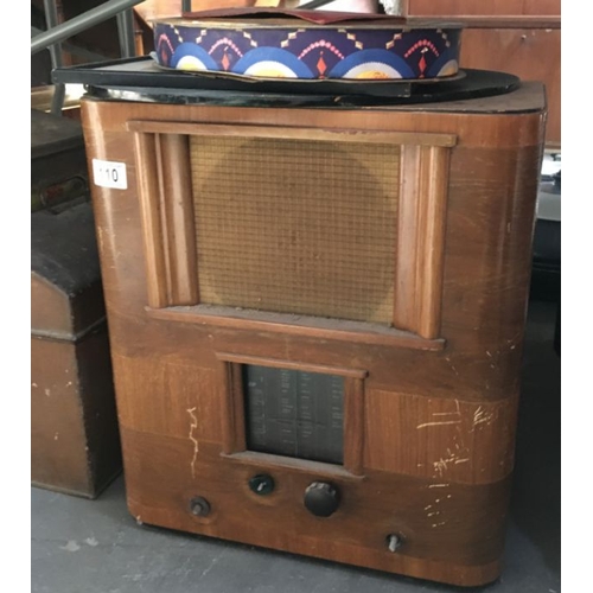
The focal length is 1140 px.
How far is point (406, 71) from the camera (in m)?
1.144
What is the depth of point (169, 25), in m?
1.199
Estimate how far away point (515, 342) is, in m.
1.193
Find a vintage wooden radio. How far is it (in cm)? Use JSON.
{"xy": [318, 307], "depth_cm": 124.1}
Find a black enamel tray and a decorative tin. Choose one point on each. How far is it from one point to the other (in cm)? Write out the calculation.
Black enamel tray: pixel (273, 91), depth ≈ 115.4 cm
Decorative tin: pixel (308, 45), depth ≈ 112.7 cm
Difference in the image plane ≈ 5.4 cm
Depth difference = 115.4 - 112.7 = 2.7 cm
Distance = √(difference in the image plane² + depth difference²) = √(5.4² + 2.7²) = 6.0 cm
